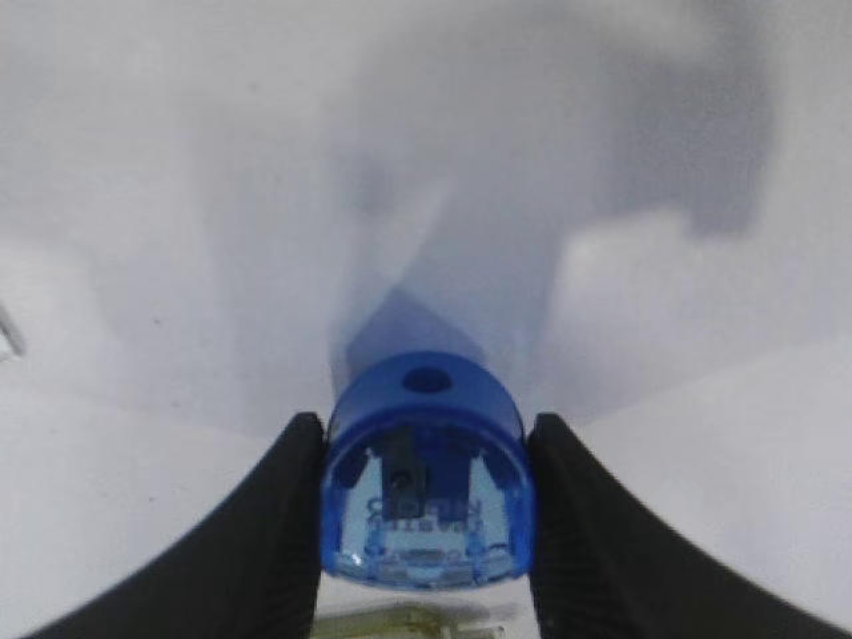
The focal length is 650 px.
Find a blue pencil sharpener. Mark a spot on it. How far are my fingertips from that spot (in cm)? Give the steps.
Where the fingertips would meet: pixel (421, 430), depth ≈ 12.1 cm
Blue pencil sharpener: pixel (430, 489), depth ≈ 9.7 cm
Forward = object depth - fingertip depth = 9.7 - 12.1 = -2.4 cm
Right of the fingertips ≈ 0.2 cm
Down from the fingertips ≈ 0.3 cm
Total distance = sqrt(forward^2 + right^2 + down^2) = sqrt((-2.4)^2 + 0.2^2 + 0.3^2) = 2.4 cm
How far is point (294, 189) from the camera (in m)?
0.104
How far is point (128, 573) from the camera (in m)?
0.148
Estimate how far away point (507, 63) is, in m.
0.095
